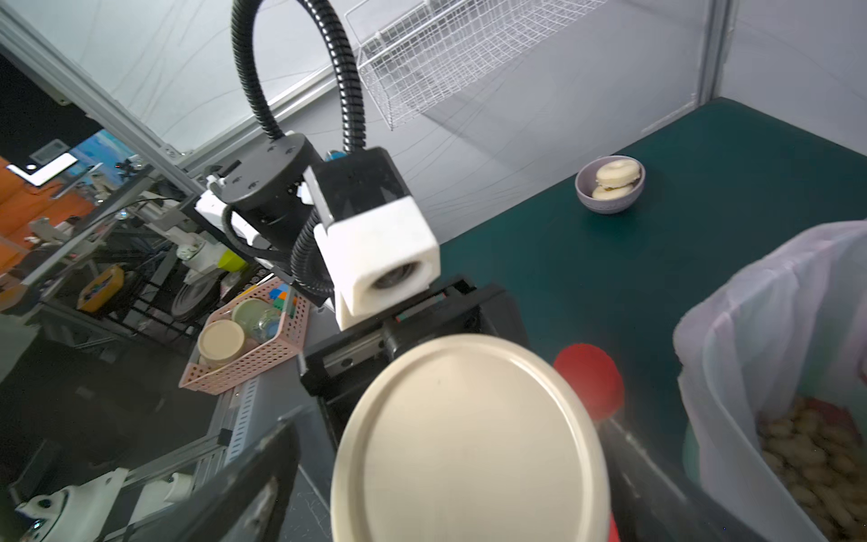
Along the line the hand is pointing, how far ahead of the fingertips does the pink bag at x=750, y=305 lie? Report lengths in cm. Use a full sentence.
Ignoring sideways offset, the pink bag at x=750, y=305 is ahead of the fingertips along the gripper's pointing direction by 10.1 cm.

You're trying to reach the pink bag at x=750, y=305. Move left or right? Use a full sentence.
For alignment with the pink bag at x=750, y=305, the direction of travel is right.

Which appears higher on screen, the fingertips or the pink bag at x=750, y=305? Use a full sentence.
The pink bag at x=750, y=305 is higher in the picture.

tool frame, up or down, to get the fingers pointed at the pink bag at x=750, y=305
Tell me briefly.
Go down.

